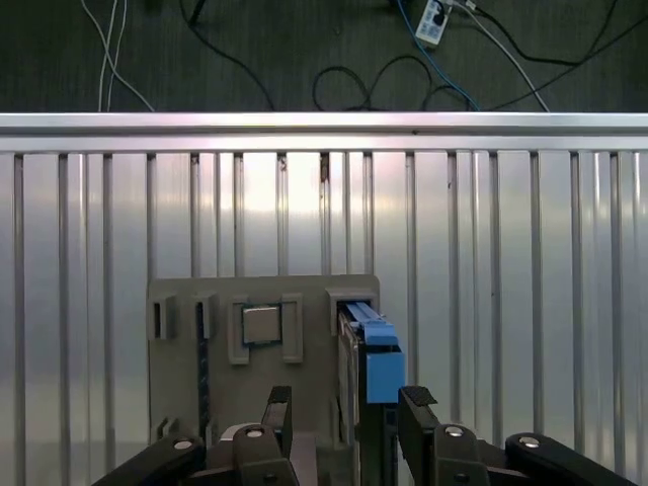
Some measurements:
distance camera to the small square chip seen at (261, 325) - 35.2cm
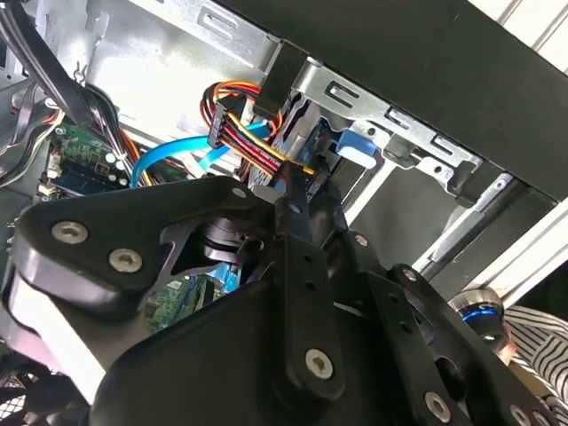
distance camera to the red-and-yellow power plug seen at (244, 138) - 15.3cm
